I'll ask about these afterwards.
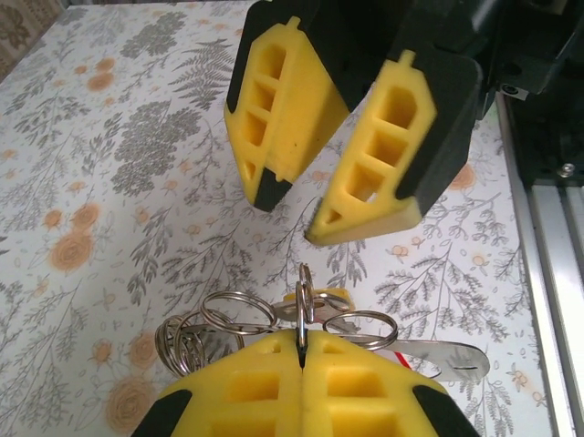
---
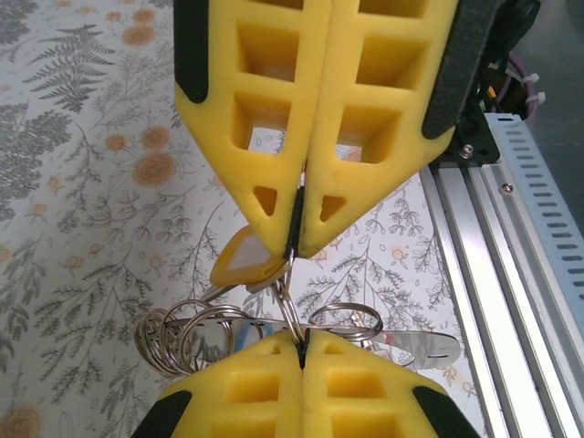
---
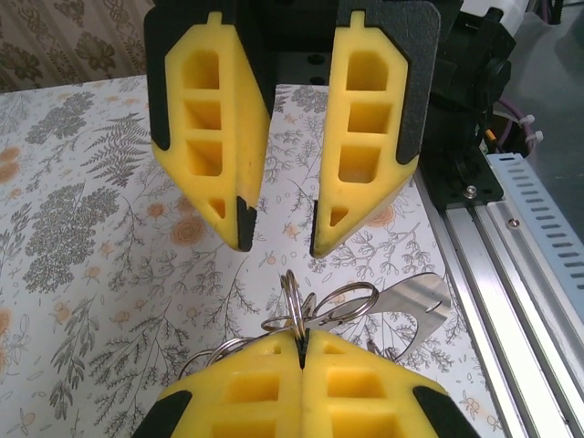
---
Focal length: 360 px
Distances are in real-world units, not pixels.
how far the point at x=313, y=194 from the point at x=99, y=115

37.6 cm.

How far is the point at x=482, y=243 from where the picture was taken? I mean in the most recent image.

34.6 cm.

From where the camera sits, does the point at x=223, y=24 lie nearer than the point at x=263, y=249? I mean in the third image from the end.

Nope.

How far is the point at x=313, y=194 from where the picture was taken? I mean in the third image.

40.3 cm.

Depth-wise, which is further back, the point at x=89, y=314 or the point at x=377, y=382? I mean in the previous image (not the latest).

The point at x=89, y=314.

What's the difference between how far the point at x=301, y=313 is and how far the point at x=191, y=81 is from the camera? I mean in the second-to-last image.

21.2 cm.

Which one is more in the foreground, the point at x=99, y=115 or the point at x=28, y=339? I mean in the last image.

The point at x=28, y=339.

